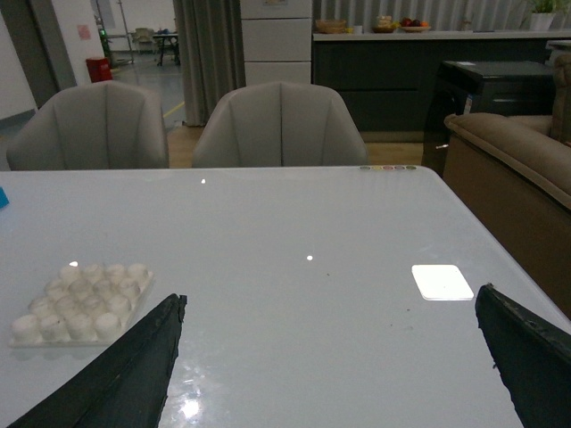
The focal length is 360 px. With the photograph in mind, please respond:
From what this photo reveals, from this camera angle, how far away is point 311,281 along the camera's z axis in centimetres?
51.4

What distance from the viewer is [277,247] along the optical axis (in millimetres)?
592

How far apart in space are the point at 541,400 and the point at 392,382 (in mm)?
326

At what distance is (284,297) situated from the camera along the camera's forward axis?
48.6 cm

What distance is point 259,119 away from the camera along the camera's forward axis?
38.59 inches

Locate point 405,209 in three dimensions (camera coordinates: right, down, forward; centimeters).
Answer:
(23.8, -1.8, 70.5)

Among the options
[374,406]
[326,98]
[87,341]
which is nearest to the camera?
[374,406]

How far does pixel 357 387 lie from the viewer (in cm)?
36.6

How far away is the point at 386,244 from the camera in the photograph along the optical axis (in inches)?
23.45

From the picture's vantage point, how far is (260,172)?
877mm

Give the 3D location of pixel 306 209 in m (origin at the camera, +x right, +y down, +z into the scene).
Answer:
(0.041, -0.019, 0.713)

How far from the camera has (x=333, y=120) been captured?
38.50 inches

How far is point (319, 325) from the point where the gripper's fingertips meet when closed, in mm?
360

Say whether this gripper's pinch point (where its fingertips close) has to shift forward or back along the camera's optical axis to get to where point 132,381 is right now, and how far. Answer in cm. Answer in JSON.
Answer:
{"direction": "back", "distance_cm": 2.7}

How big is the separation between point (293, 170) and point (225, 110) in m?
0.266

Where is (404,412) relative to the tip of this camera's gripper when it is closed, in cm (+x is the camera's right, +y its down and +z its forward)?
(10.8, 16.6, 24.2)

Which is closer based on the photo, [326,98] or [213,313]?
[213,313]

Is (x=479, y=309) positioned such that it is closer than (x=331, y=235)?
Yes

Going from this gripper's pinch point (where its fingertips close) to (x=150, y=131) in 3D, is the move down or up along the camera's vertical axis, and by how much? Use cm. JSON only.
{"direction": "up", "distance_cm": 25.7}

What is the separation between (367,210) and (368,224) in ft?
0.171

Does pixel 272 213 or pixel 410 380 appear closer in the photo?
pixel 410 380

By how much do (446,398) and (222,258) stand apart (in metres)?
0.357

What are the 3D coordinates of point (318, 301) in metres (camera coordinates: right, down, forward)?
(0.044, 0.112, 0.477)

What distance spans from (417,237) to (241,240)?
0.303 m

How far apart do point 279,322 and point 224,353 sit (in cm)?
7.8

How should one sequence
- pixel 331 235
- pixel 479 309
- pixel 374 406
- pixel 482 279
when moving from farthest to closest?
pixel 331 235 > pixel 482 279 > pixel 374 406 > pixel 479 309

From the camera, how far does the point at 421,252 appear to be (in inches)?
22.58
